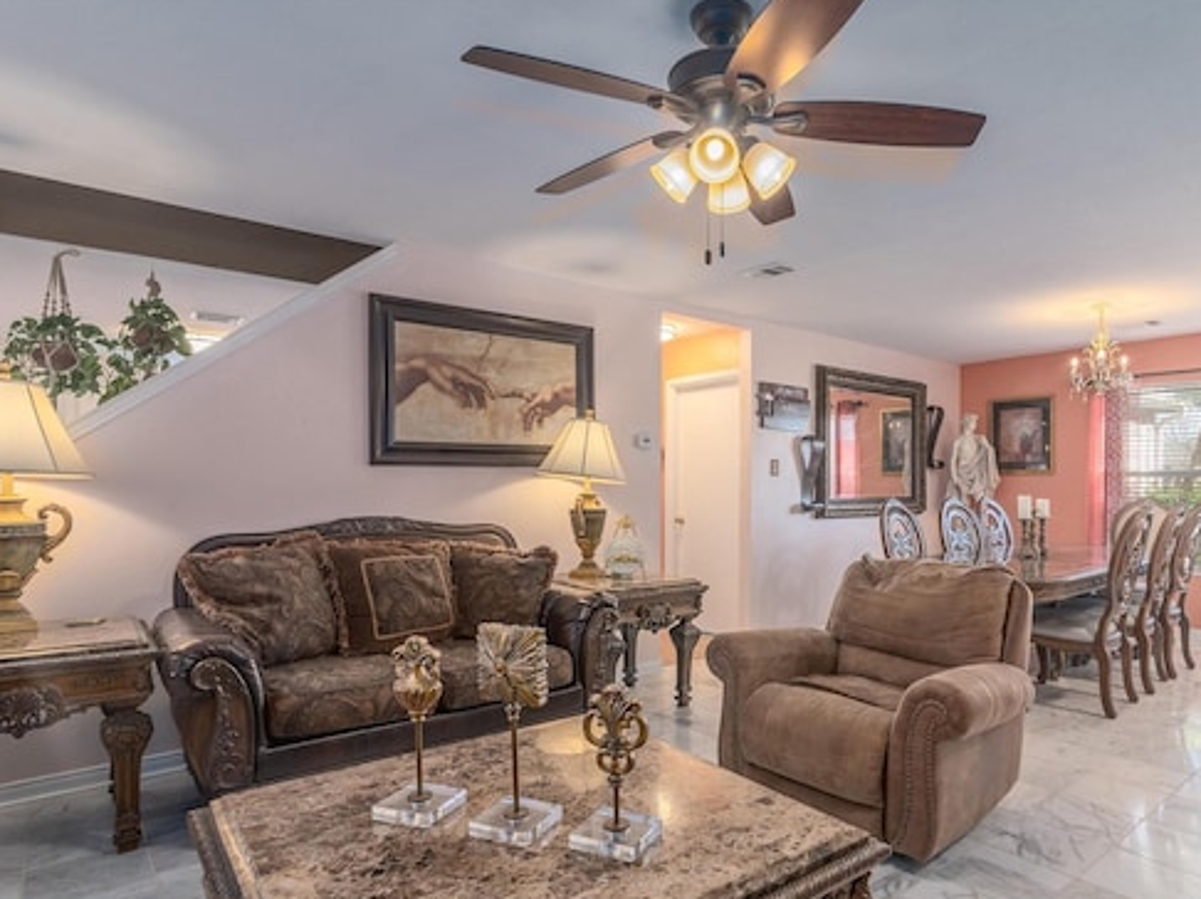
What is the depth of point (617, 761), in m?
1.28
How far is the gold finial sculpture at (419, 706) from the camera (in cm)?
142.5
